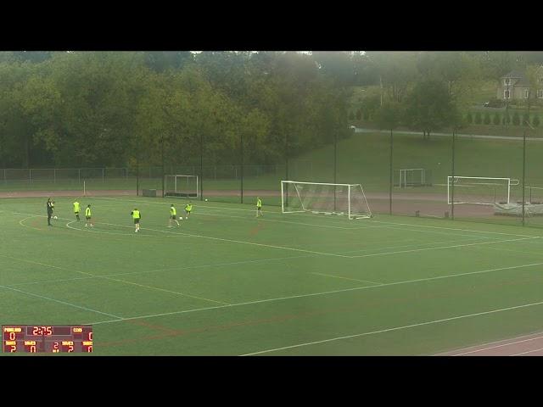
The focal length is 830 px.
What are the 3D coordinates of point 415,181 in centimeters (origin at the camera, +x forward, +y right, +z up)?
(6881, 1192, 179)

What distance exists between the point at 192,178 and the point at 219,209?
16.8m

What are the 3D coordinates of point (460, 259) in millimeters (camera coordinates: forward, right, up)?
(27375, 6227, -1833)

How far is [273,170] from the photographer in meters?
65.6

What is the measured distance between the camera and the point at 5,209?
45500mm

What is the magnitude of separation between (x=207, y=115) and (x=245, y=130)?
3381mm

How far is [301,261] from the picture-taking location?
26719 millimetres

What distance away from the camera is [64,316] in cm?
1784

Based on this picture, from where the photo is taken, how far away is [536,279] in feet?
77.3

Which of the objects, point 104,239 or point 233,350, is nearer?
point 233,350

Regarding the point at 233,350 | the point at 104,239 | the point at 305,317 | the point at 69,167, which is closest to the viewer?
the point at 233,350

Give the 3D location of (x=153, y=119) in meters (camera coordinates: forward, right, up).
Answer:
(68.25, -9.66, 6.94)

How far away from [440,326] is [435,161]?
6120cm

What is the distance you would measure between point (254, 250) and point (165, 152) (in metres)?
38.8

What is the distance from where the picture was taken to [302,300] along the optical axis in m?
20.1

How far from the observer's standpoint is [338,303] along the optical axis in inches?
778

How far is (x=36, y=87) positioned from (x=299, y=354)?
55.8m

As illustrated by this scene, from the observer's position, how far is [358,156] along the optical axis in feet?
241

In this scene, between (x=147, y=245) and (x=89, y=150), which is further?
(x=89, y=150)

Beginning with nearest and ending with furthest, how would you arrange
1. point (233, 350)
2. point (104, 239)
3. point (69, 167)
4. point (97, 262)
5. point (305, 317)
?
point (233, 350)
point (305, 317)
point (97, 262)
point (104, 239)
point (69, 167)

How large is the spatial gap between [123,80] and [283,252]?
44552 millimetres

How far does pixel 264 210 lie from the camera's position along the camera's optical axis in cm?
4441
